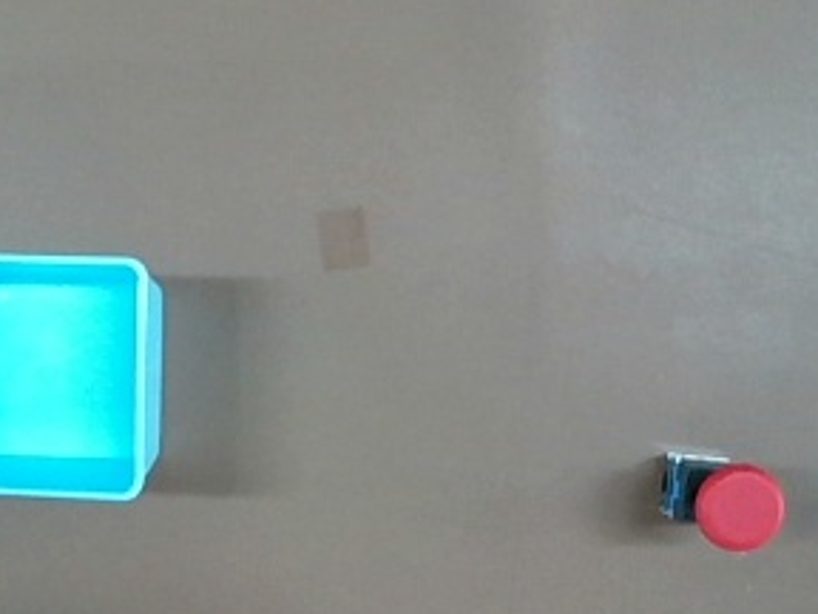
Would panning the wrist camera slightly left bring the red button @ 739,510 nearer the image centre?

no

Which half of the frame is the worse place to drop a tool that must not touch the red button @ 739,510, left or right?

right

